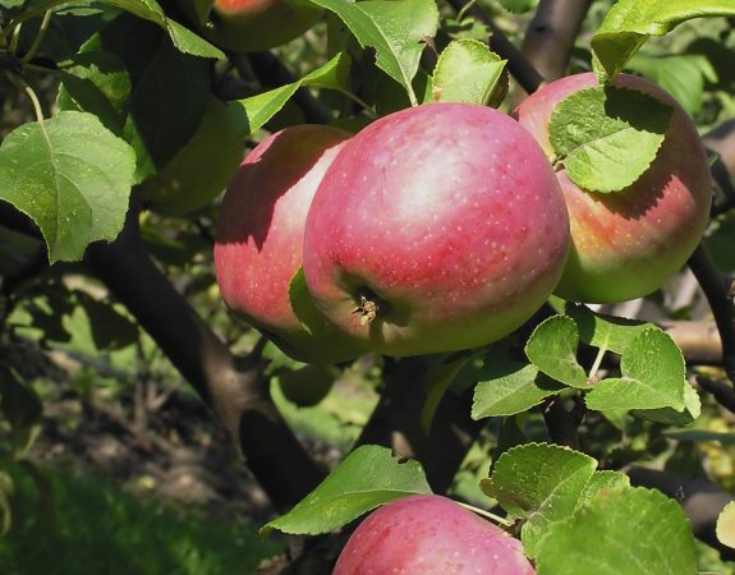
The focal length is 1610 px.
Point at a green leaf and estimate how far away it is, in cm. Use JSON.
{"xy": [353, 492], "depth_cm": 49.2}
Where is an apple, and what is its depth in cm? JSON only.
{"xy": [435, 231], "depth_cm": 45.0}
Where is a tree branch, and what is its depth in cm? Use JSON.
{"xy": [208, 368], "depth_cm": 78.0}
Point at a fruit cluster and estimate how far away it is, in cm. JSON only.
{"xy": [445, 228], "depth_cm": 44.9}
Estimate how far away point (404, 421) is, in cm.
78.3
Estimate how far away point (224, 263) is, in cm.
53.2
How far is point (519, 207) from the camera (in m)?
0.45
